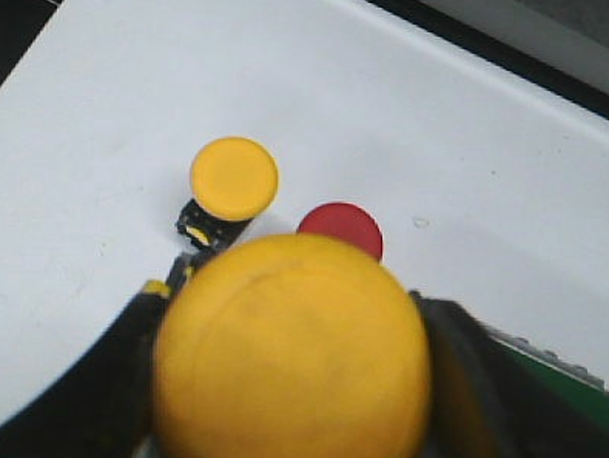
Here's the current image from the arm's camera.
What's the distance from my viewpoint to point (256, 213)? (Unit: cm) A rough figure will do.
Looks like 32 cm.
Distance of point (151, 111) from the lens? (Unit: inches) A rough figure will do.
Somewhere near 16 in.
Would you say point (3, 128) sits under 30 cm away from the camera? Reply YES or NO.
NO
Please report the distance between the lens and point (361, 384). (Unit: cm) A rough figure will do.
The camera is 10 cm from point (361, 384).
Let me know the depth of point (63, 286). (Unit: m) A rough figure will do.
Point (63, 286) sits about 0.37 m away.
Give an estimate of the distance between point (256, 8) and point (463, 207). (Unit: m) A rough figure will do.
Close to 0.17 m.
